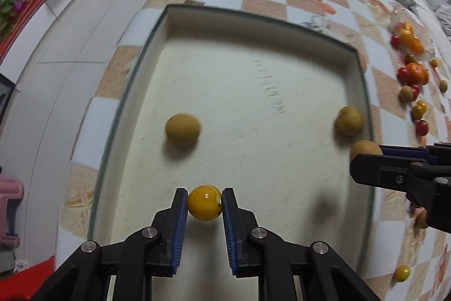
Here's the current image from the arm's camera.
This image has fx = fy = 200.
To reach the shallow beige tray at column 265, row 86, does the rough brown fruit at column 182, row 127 need to go left or right, judging by the image?
right
Against the shallow beige tray at column 265, row 86 as a reference, what is the depth of the yellow cherry tomato at column 203, row 201 relative to the camera? Answer farther or closer.
closer
In screen terms, is the yellow cherry tomato at column 203, row 201 up or down from the shallow beige tray at column 265, row 86?
down
